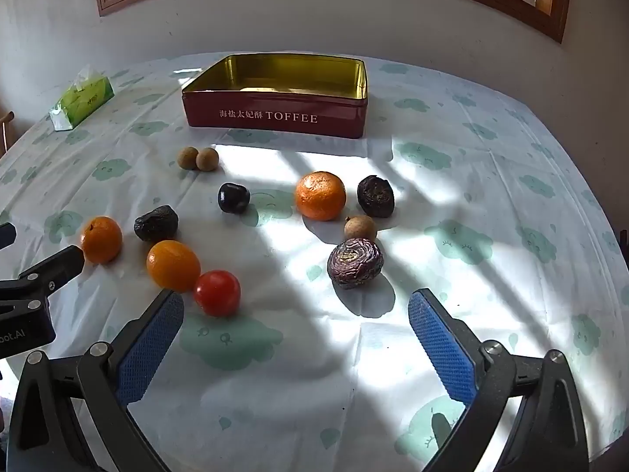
Input: If the photo is rotated 180 degrees, on which side of the tomato at pixel column 216, row 290 does the wrinkled purple fruit at pixel column 355, row 262 appear, right or left?
Output: left
Input: If you rotated the image a full 360 degrees, which side of the wrinkled purple fruit at pixel column 355, row 262 would the tomato at pixel column 216, row 290 be on, left or right?
Output: left
